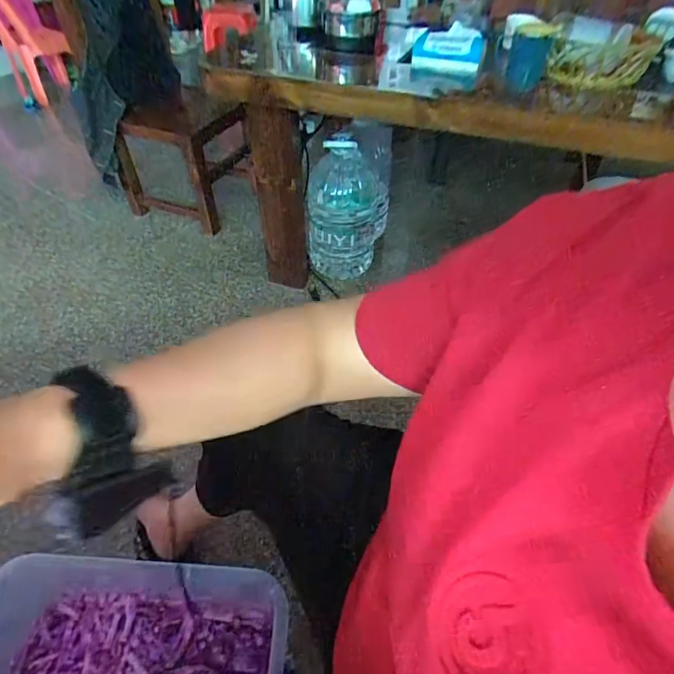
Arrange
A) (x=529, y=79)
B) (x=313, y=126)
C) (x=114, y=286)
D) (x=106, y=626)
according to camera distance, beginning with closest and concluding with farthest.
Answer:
(x=106, y=626)
(x=529, y=79)
(x=313, y=126)
(x=114, y=286)

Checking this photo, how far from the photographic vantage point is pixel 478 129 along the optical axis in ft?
3.182

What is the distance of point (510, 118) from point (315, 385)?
902 millimetres

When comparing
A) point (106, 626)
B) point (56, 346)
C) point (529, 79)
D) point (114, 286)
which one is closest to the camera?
point (106, 626)

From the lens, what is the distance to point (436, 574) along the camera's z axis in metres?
0.233

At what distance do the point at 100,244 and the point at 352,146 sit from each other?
1150mm

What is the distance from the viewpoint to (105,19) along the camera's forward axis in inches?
59.69

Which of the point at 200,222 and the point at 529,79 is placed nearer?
the point at 529,79

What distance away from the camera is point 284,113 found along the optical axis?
3.633 ft

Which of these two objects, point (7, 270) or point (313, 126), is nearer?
point (313, 126)

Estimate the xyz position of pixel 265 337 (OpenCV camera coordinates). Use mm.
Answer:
(-56, 0, 345)

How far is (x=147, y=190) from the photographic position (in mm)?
1779

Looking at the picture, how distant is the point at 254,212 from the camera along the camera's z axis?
6.638ft

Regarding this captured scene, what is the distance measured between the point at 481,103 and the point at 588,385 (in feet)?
3.073

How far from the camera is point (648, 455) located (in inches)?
6.82

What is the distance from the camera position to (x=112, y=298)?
153.2 cm

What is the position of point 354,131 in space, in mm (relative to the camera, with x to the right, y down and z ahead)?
(51, -593, 1261)

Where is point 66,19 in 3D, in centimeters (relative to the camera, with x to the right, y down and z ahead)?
(-99.5, -116.5, 160.7)

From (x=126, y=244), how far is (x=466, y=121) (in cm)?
142.2

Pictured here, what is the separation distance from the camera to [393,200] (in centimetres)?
167.5

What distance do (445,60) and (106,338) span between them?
4.034 feet

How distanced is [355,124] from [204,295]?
737mm

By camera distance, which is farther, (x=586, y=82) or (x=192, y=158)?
(x=192, y=158)
